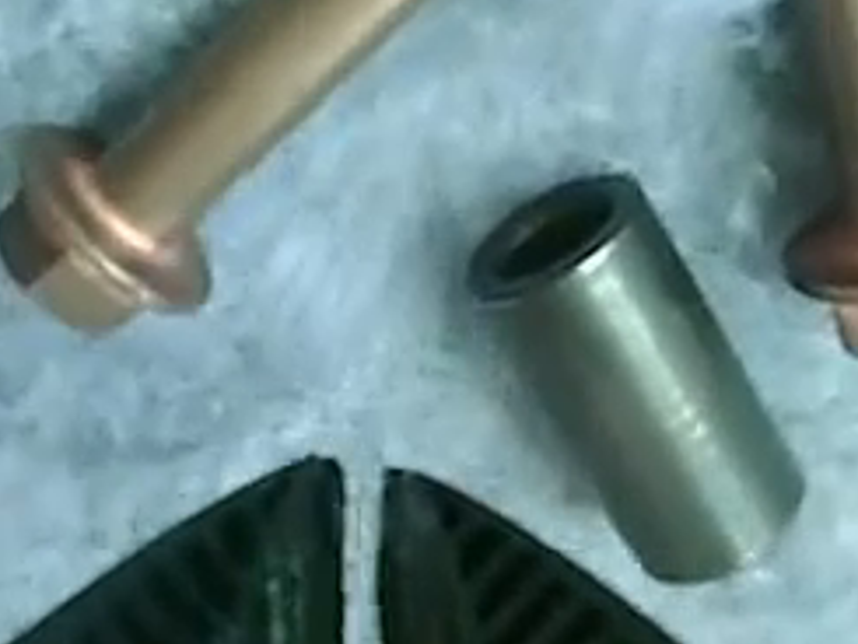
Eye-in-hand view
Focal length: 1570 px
The length of the grey sleeve is about 3.8 centimetres.
The physical width of the grey sleeve comes out to 1.7 centimetres.
The image puts the slanted bolt at a depth of 12.6 centimetres.
